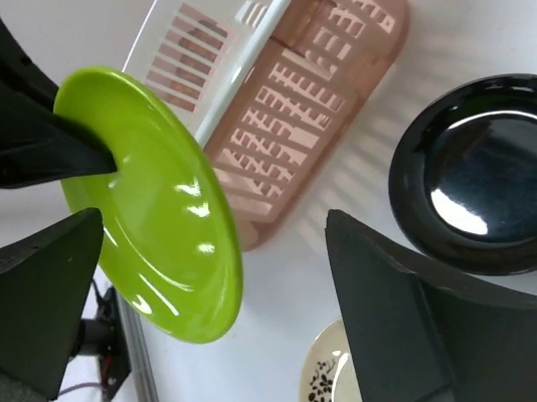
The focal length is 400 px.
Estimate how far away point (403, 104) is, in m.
0.378
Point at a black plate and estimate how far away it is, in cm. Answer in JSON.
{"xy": [466, 164], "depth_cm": 30.6}
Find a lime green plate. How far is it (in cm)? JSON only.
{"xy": [171, 254], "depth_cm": 21.2}
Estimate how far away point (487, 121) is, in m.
0.302
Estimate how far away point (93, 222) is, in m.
0.139
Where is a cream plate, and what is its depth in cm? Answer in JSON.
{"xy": [330, 382], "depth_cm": 34.7}
